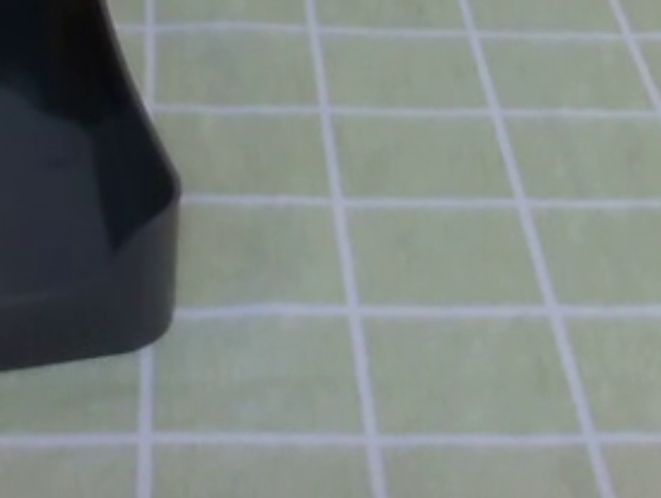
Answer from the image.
Which one is more in the foreground, the spot at (517, 496) or the spot at (63, 114)? Answer in JSON.
Answer:
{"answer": "spot at (517, 496)"}
Work out how far the green checked mat at (582, 116) is from the spot at (280, 419). I need it in centimetres. Answer in JSON.
Answer:
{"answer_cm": 17.5}
The spot at (558, 424) closer than the green checked mat at (582, 116)? Answer in JSON.
Answer:
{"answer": true}
How far off is the spot at (400, 443) from whoever took this picture (centimetres)? Answer in JSON.
Answer:
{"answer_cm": 38.2}
Check whether the spot at (438, 220) lies at a greater depth than the spot at (280, 419). Answer in JSON.
Answer:
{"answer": true}
Compute the depth of the spot at (111, 340) in camera coordinates. I need it in centimetres. Answer in JSON.
Answer:
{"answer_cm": 39.1}
